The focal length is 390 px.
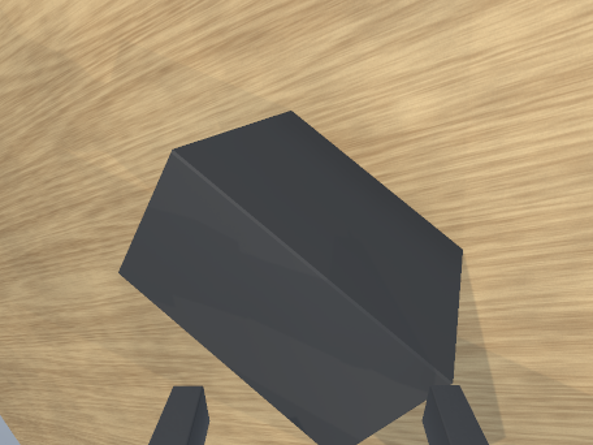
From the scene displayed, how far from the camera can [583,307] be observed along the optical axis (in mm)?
192

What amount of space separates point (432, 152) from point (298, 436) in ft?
0.809

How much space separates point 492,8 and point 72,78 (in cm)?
25.0

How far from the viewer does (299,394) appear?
149mm

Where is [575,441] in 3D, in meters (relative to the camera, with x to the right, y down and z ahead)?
(0.160, 0.125, 0.220)

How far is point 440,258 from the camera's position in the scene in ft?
0.594

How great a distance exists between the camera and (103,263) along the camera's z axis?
0.326m

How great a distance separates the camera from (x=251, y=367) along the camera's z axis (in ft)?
0.505

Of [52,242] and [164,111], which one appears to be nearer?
[164,111]

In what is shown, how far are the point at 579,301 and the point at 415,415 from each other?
127 millimetres

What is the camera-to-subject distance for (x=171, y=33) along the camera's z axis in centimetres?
22.4

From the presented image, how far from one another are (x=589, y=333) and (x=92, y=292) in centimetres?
35.9

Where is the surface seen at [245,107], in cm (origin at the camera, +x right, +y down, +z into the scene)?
(-2.9, -6.4, 22.3)

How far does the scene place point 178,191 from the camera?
135mm

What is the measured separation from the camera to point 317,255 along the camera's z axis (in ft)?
0.431

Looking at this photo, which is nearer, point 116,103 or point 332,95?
point 332,95
